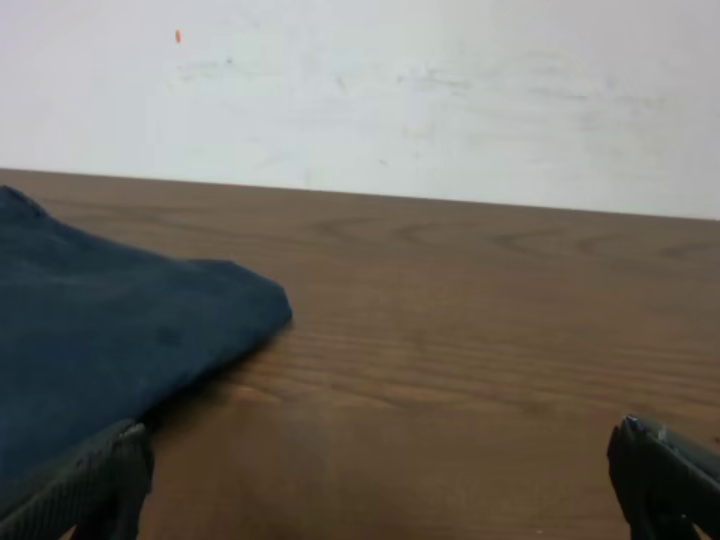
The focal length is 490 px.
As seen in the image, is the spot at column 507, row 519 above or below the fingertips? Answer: In the image, the spot at column 507, row 519 is below the fingertips.
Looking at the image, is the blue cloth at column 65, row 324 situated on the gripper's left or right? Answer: For the blue cloth at column 65, row 324, it's left.
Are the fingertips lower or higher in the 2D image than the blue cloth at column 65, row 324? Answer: The fingertips are lower in the 2D image.
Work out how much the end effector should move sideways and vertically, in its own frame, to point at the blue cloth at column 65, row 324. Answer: Move the gripper 0.166 m to the left and 0.064 m down.
